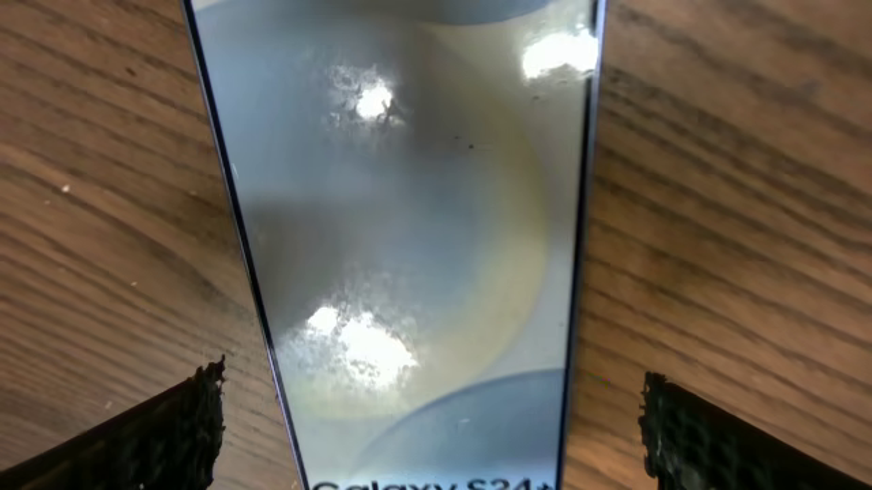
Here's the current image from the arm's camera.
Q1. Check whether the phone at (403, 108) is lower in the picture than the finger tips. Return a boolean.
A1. False.

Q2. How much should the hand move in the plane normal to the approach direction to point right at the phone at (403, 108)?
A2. Left by 6 mm and up by 58 mm.

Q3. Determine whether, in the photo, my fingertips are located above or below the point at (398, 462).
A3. Above.

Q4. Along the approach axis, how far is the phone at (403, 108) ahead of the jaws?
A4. About 20 mm.

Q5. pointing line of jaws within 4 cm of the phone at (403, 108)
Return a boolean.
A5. False

